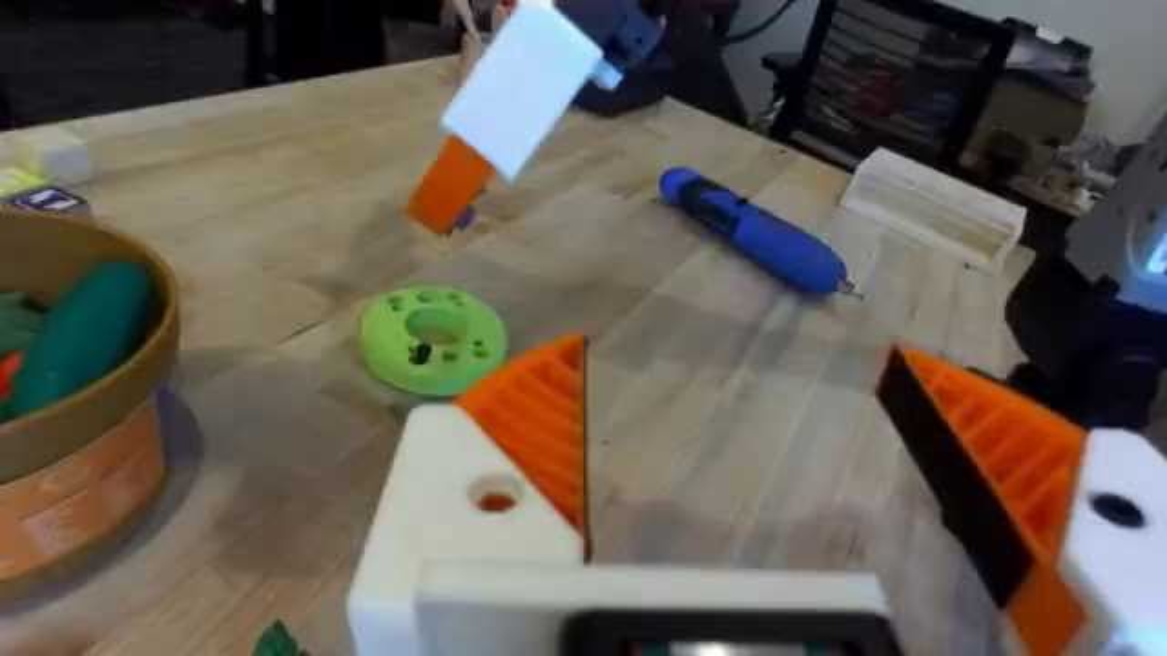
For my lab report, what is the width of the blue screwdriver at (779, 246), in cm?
Best guess: 4.5 cm.
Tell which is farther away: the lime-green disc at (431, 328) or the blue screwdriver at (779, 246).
Looks like the blue screwdriver.
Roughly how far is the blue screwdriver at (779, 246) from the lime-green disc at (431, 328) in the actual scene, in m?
It comes to 0.328 m.
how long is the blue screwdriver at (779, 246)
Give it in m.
0.219 m, roughly.
